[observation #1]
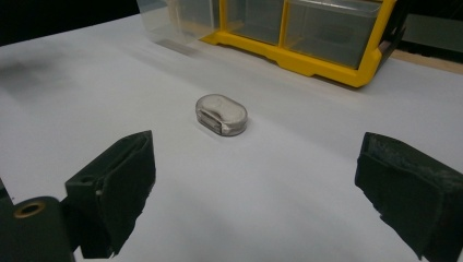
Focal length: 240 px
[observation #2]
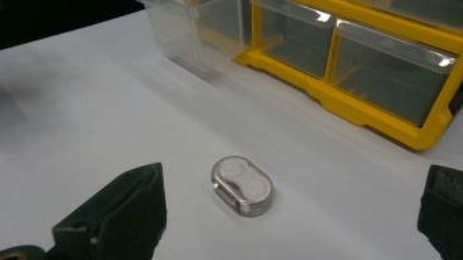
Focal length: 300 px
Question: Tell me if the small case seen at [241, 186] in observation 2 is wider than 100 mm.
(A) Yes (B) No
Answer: B

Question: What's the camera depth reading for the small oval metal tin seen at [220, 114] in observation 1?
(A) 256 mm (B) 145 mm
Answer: A

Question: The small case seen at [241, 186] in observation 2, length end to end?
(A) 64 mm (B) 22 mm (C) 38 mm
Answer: A

